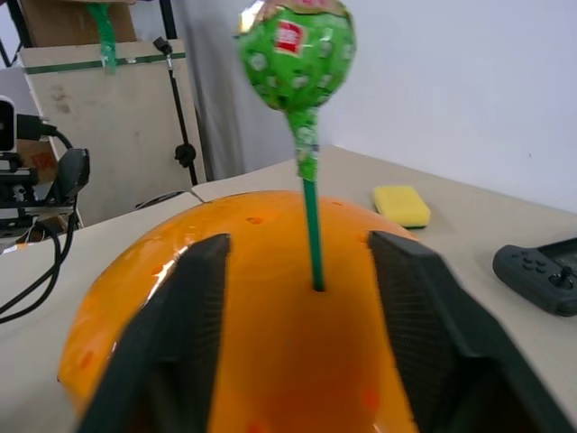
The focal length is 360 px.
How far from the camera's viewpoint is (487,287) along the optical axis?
0.40 meters

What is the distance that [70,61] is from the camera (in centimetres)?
87.4

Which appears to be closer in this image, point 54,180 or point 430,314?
point 430,314

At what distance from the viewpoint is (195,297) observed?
2.76 inches

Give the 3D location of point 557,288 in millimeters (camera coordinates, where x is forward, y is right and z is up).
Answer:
(345, 274, -74)

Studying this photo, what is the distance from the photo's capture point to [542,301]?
351mm

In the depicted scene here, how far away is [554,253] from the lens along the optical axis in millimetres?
401

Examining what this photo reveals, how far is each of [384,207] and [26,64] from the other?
35.43 inches

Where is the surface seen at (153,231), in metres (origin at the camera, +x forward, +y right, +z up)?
(0.174, -0.064, -0.009)

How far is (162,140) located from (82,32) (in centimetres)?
33.7

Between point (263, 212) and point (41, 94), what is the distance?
977 mm

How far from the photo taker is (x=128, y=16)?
956 millimetres

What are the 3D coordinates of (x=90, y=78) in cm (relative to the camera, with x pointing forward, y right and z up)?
(90.3, -50.0, 34.9)

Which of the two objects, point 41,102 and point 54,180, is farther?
point 41,102

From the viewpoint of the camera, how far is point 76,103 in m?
0.90

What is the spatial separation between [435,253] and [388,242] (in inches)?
0.55

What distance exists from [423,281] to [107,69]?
1.05m

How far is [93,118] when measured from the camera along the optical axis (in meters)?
0.93

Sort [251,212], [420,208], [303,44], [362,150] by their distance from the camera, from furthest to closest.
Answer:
[362,150]
[420,208]
[251,212]
[303,44]

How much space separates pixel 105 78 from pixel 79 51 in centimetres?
7.9

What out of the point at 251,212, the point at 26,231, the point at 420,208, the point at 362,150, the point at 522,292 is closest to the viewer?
the point at 251,212

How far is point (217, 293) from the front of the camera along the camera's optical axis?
83mm

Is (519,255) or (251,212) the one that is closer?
(251,212)
